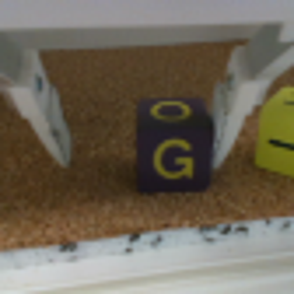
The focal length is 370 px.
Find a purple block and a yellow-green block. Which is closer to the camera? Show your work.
Purple block: at (176, 138), depth ~ 17.0 cm
Yellow-green block: at (274, 152), depth ~ 19.3 cm
Comparison: 17.0 < 19.3
Answer: purple block
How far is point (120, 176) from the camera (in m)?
0.198
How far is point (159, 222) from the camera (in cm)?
16.8
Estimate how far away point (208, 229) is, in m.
0.171
